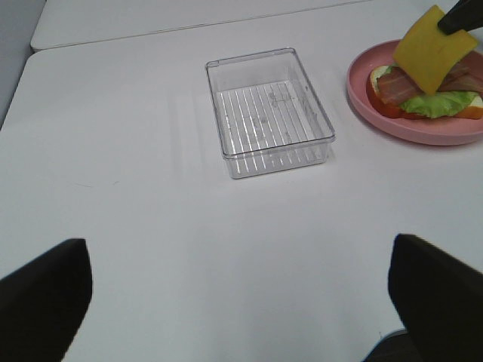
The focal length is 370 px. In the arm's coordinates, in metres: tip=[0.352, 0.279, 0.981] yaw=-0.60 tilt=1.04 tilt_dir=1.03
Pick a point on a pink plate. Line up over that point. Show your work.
Pink plate: pixel (445, 131)
Going straight down, the gripper lands: below the picture
Gap right in the picture ≈ 0.244 m
Gap up in the picture ≈ 0.279 m
Picture right, in the arm's axes = (cos(yaw), sin(yaw)) = (cos(-0.60), sin(-0.60)) = (0.825, -0.565)
Picture up, in the arm's axes = (-sin(yaw), cos(yaw)) = (0.565, 0.825)
Move = gap right × picture right + gap up × picture up = 0.244 × (0.825, -0.565) + 0.279 × (0.565, 0.825) = (0.359, 0.092) m
Goal = tip + move = (0.352, 0.279) + (0.359, 0.092) = (0.711, 0.371) m
Length of the move = √(0.359² + 0.092²) = 0.371 m
Lined up before moving (within 0.02 m)? 0.371 ≥ 0.02, so no
